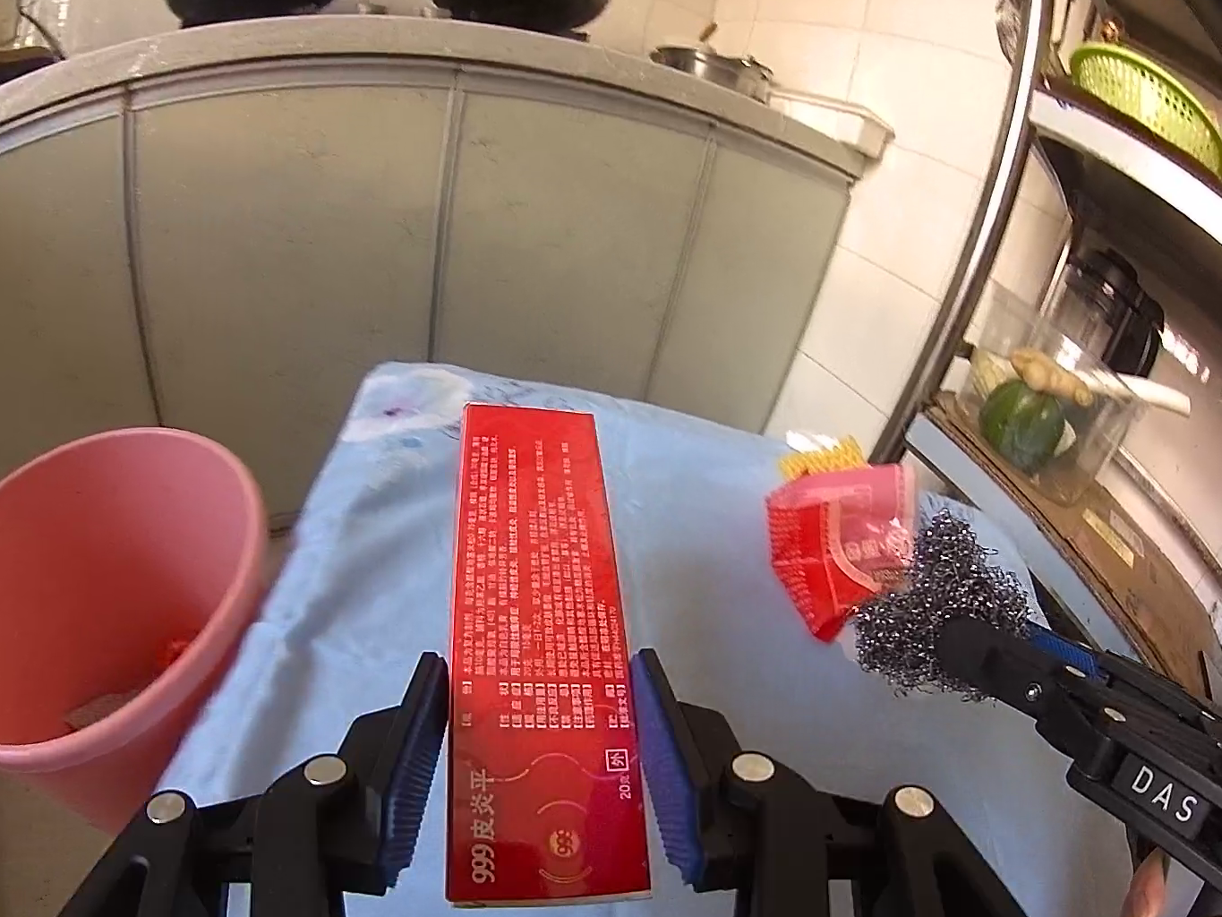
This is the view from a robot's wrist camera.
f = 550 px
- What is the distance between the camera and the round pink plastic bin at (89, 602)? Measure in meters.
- About 0.293 m.
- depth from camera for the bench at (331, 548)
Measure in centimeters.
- Looks like 23.7 cm.
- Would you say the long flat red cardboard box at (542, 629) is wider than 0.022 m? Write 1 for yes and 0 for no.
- 1
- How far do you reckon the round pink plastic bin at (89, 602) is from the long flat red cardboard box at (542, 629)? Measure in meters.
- About 0.363 m apart.
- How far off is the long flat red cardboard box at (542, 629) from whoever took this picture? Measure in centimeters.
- It's 12.5 cm away.
